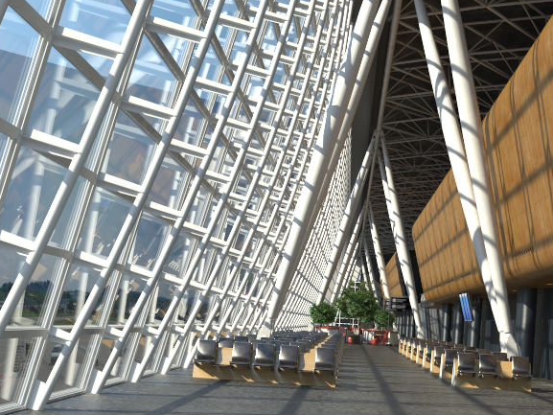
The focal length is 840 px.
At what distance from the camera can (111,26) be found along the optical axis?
10896mm

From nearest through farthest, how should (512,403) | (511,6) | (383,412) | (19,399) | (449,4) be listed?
1. (19,399)
2. (383,412)
3. (512,403)
4. (449,4)
5. (511,6)

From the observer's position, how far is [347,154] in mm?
55158

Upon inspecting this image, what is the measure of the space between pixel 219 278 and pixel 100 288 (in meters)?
13.3

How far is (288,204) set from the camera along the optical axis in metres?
27.7

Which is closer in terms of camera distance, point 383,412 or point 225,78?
point 383,412

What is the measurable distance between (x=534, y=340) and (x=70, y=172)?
930 inches

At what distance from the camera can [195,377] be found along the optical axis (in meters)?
18.9

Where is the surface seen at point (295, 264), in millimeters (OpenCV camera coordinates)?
(634, 1888, 28196)

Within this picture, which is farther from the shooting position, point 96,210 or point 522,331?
point 522,331

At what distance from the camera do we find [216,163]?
19426mm

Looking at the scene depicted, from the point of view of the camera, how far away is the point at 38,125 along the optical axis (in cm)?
952

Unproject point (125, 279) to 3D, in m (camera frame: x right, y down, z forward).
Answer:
(-2.66, 1.26, 14.72)

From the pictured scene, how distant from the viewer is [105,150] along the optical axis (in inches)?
461

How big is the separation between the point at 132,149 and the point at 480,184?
15.0m

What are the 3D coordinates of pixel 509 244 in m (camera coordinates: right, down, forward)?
(6.88, 1.14, 25.49)

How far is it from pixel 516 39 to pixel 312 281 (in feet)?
63.6

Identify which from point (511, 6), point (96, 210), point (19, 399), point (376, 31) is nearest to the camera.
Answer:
point (19, 399)

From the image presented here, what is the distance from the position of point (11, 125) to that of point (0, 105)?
240 mm

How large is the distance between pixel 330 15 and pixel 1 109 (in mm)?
23750

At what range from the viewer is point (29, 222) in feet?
32.7

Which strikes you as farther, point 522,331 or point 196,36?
point 522,331

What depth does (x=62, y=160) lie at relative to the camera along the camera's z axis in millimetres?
10272
